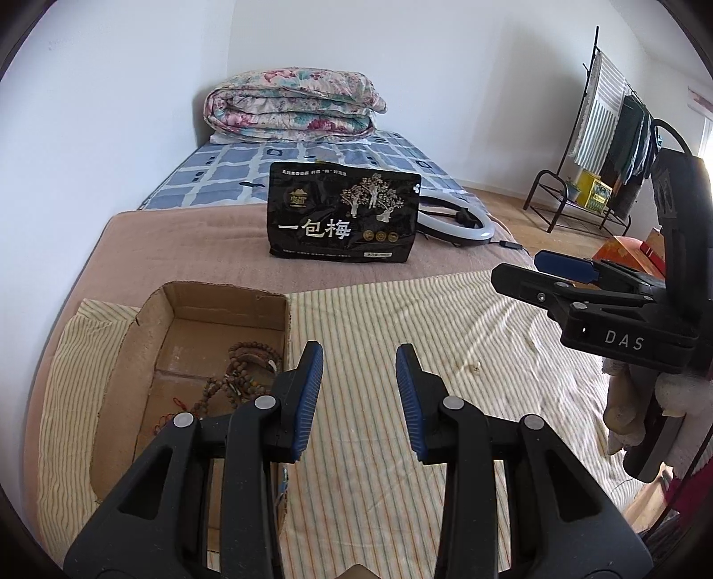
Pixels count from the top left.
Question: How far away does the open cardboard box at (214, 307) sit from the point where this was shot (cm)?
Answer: about 29.4 centimeters

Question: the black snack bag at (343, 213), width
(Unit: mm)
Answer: about 151 millimeters

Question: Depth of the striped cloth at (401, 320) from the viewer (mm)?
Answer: about 367 millimeters

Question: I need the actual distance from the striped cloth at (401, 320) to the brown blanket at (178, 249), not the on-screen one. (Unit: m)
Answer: about 0.391 meters

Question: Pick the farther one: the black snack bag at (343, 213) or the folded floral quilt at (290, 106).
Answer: the folded floral quilt

